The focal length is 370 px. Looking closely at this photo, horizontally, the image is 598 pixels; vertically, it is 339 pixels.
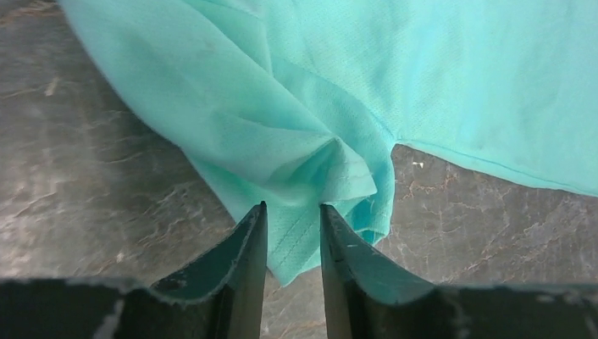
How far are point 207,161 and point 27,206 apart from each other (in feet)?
0.22

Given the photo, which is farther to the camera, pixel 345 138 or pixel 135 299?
pixel 345 138

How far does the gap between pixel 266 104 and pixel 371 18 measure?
8.9cm

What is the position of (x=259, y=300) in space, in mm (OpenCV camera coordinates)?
(-12, 40, 111)

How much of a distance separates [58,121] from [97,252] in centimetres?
5.4

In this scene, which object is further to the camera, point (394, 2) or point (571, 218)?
point (571, 218)

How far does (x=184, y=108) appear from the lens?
0.441 feet

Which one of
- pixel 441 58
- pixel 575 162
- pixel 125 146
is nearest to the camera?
pixel 125 146

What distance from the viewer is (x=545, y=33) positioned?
0.856 ft

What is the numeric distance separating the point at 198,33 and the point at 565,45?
0.894 feet

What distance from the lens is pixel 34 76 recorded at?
0.443ft

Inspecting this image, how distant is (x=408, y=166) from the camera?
225 millimetres

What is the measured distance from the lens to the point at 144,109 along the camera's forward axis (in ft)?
0.43

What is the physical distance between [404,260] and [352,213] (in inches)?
2.82

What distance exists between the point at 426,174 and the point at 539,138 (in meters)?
0.11

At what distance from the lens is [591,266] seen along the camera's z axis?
1.121ft

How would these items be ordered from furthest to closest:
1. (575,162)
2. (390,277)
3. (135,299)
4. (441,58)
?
(575,162) > (441,58) > (390,277) > (135,299)

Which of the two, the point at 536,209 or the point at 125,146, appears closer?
the point at 125,146

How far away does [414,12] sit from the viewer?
8.18 inches

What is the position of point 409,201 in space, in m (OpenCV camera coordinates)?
(0.069, 0.020, 0.228)

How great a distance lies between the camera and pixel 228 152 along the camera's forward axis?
142mm

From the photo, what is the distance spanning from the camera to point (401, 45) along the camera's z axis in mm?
203

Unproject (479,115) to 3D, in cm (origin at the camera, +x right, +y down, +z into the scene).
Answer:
(12.0, -3.6, 24.1)
